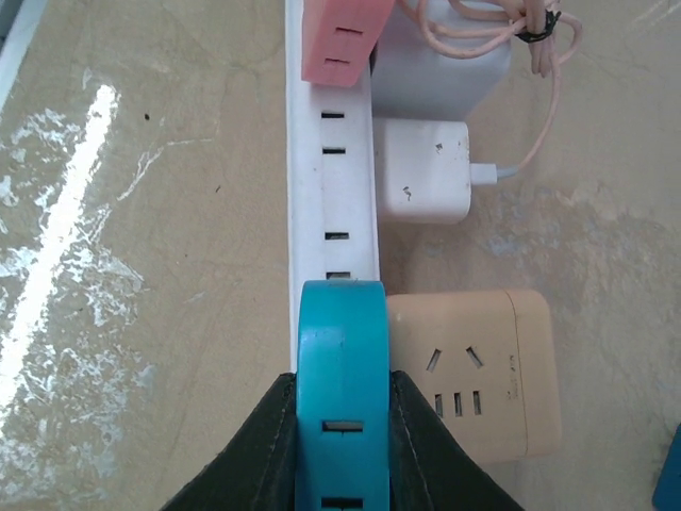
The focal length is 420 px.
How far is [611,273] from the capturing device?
0.271 metres

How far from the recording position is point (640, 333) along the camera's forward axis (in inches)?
10.57

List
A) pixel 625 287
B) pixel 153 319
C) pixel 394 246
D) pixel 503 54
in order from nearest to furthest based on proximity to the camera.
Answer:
pixel 503 54, pixel 153 319, pixel 394 246, pixel 625 287

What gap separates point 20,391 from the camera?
0.178 meters

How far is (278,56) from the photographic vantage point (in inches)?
9.33

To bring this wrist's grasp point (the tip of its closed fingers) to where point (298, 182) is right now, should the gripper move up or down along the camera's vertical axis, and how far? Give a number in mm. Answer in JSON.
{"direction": "up", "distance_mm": 58}

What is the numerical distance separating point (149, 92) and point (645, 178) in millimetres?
327

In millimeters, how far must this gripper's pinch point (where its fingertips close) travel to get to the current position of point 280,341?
119

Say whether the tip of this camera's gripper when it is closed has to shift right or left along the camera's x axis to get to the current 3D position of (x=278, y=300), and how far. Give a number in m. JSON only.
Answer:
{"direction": "left", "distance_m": 0.033}

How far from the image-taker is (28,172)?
194 millimetres

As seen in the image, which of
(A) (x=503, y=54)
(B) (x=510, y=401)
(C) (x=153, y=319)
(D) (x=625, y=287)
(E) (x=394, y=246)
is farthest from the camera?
(D) (x=625, y=287)

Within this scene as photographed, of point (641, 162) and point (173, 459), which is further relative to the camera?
point (641, 162)

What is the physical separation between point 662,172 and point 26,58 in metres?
0.401

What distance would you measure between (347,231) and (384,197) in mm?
35

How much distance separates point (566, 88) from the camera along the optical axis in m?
0.289

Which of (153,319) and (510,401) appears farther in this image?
(153,319)

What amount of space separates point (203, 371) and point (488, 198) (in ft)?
0.623

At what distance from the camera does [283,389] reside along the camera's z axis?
0.284 feet

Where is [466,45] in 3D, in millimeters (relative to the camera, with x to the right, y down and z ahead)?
(50, -83, 166)

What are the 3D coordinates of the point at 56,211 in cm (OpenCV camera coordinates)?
(-13.4, -2.0, 19.4)

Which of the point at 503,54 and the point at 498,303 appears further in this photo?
the point at 503,54

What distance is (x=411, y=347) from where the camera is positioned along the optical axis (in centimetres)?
13.7

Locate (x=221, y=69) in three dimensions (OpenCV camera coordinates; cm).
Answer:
(-6.5, -10.1, 22.7)

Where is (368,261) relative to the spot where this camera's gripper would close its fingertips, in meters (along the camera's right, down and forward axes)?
(0.009, -0.030, 0.050)

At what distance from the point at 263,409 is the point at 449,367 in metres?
0.080

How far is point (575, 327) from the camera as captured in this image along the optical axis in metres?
0.257

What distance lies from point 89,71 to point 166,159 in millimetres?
59
